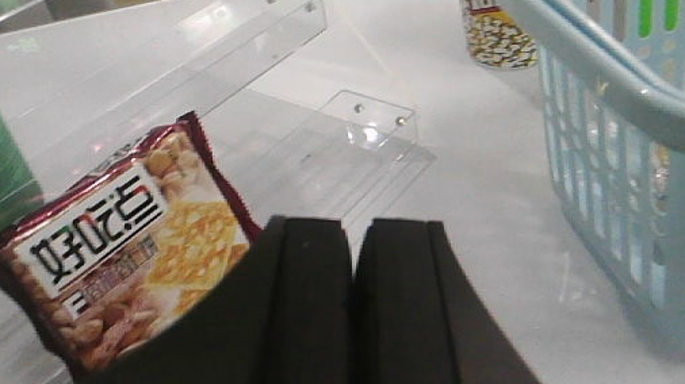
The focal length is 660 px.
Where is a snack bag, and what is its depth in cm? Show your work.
Pixel: (104, 267)
Opposite edges: (30, 317), (226, 181)
Size in the image = √((226 - 30)² + (317 - 181)²) = 239 px
Real size ≈ 13.3 cm
Depth = focal length × real size / size in the image = 660 × 13.3 / 239 = 36.7 cm
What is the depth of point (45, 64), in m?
0.798
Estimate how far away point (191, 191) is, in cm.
40.8
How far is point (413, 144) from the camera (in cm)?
56.5
